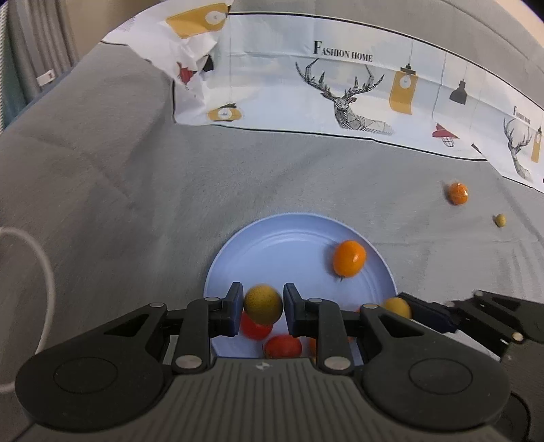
Does the width of the yellow fruit at (263, 304) exceed 0.9 centimeters?
Yes.
What depth direction, closer to the camera or farther from it, takes the blue plate at (276, 251) to the yellow fruit at (263, 304)?
Closer.
